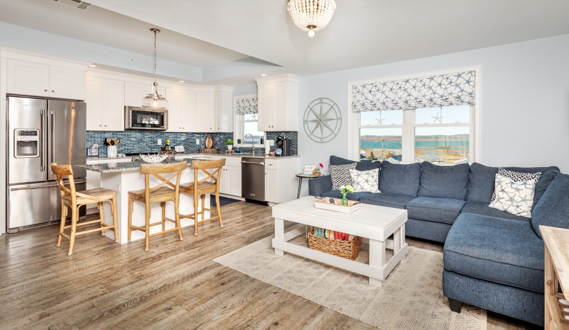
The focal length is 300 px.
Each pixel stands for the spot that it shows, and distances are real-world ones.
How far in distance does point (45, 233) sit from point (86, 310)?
7.70 ft

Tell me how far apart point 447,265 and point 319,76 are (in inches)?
158

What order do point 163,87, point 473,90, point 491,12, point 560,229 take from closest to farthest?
1. point 560,229
2. point 491,12
3. point 473,90
4. point 163,87

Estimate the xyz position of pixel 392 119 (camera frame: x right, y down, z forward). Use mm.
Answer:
(1702, -722, 4703)

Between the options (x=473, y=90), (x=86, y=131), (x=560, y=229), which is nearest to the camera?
(x=560, y=229)

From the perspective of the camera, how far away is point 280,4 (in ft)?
8.83

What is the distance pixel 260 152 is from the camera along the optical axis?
639cm

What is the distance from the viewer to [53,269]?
273 cm

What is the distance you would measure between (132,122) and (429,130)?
16.6 ft

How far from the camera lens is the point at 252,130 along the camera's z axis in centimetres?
661

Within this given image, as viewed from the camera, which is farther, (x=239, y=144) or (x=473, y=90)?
(x=239, y=144)

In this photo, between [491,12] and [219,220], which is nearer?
[491,12]

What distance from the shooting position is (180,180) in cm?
399

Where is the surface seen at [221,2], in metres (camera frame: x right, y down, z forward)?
(-0.56, -1.45, 2.66)

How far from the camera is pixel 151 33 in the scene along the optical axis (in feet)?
13.5

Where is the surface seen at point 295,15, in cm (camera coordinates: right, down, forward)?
(9, -123, 243)

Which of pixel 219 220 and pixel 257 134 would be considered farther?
pixel 257 134

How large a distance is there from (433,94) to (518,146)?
4.00 feet

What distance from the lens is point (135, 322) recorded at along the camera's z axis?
196 cm

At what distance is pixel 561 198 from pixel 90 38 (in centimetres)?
568

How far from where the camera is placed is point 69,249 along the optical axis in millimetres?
3045

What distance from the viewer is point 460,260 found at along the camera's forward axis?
2043mm

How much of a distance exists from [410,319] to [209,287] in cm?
152
